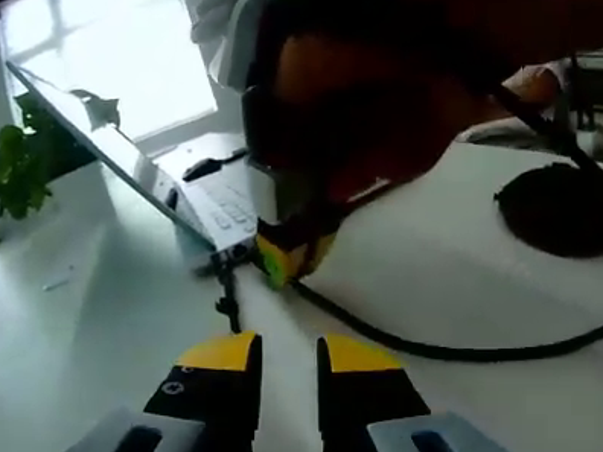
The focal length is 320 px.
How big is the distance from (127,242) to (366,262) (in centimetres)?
36.7

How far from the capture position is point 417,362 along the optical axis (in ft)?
0.466

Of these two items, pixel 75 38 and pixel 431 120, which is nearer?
pixel 431 120

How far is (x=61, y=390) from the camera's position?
166mm

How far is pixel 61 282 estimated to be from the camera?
0.358 metres

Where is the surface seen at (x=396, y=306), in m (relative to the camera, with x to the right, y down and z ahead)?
(0.057, 0.049, 0.185)

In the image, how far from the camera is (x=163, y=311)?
244 mm

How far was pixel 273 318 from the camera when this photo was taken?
0.205 m

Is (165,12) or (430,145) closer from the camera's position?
(430,145)

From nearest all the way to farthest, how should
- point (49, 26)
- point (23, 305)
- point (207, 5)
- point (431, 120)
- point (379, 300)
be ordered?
point (431, 120)
point (207, 5)
point (379, 300)
point (23, 305)
point (49, 26)

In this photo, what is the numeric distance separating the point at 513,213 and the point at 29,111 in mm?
860

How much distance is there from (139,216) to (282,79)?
526 mm

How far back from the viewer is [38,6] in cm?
158.2

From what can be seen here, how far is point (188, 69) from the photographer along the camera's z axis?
2.365 meters

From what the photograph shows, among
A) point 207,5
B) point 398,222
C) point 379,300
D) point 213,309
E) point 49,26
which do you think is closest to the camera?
point 207,5

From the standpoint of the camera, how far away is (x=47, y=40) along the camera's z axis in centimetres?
174.7

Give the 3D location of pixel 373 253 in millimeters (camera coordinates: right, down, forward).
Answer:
(56, 22, 245)

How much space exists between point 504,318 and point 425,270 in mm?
71

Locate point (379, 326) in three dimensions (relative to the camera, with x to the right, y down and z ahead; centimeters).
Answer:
(4.4, 5.8, 17.4)

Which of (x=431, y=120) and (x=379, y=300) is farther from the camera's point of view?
(x=379, y=300)

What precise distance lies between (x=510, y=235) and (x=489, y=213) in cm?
3.8

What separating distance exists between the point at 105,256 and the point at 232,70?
38.1 centimetres

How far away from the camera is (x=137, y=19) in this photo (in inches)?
80.22
